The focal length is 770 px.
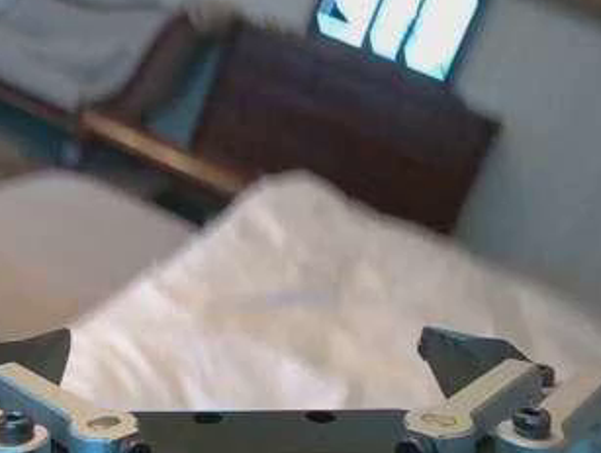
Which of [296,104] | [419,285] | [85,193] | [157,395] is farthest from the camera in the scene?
[296,104]

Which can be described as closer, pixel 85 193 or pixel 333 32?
pixel 85 193

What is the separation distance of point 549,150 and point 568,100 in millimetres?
225

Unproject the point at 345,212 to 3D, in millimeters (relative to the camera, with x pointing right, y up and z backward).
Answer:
(87, 29, -1588)

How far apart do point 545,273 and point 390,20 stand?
1322 mm

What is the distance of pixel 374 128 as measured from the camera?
3.108m

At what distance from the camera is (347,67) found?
3.078 meters

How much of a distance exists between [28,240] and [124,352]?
0.684 meters

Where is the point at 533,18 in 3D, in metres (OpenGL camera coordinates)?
(0.996, 0.899, -3.400)

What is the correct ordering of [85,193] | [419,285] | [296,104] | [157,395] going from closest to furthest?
1. [157,395]
2. [419,285]
3. [85,193]
4. [296,104]

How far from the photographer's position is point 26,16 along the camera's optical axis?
11.717 ft

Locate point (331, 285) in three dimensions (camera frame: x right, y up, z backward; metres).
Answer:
(0.043, -0.086, -1.167)

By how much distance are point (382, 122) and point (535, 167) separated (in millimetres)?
835

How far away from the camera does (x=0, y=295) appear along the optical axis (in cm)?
106.5

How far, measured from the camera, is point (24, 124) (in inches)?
135.87

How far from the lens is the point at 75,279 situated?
1.211 metres

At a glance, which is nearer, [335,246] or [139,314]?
[139,314]

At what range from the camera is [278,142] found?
124.67 inches

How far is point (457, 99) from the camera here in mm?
3058

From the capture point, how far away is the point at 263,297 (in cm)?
99.6

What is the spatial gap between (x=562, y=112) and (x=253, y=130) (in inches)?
53.43

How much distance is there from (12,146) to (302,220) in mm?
2147

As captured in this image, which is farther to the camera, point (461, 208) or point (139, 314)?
point (461, 208)
